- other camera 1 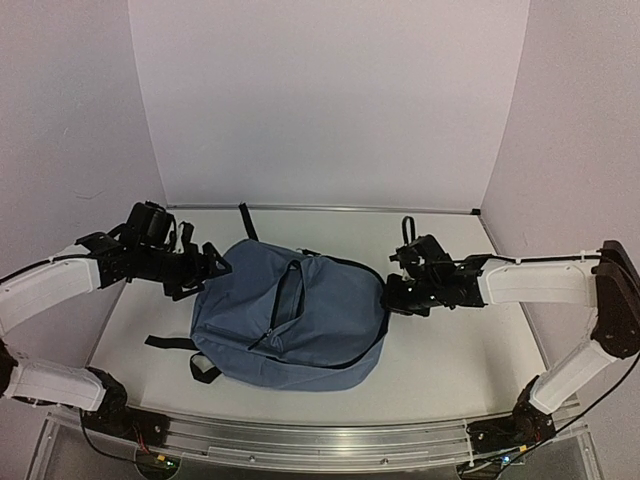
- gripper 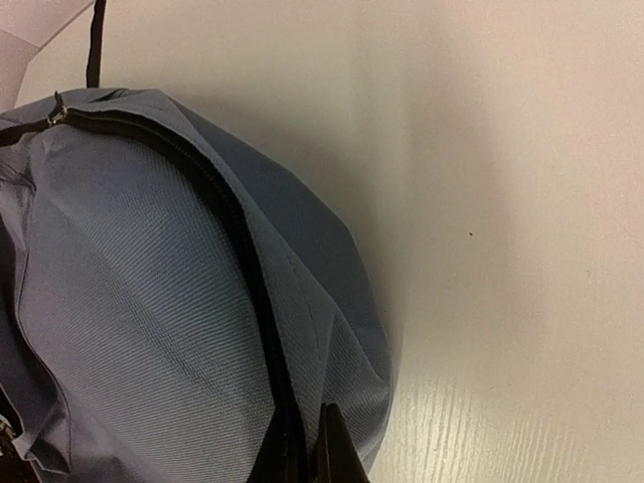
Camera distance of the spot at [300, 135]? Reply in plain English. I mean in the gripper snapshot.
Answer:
The camera sees the spot at [300, 135] at a depth of 20.6 centimetres.
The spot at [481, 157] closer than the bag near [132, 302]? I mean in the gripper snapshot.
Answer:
No
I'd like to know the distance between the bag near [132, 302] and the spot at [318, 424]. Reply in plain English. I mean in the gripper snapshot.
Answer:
The spot at [318, 424] lies at a distance from the bag near [132, 302] of about 7.9 centimetres.
